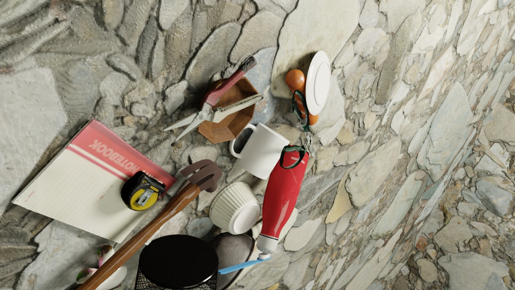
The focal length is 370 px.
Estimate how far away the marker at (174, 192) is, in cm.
69.3
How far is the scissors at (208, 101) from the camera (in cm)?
60.9
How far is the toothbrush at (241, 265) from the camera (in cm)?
74.0
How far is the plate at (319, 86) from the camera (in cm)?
77.7
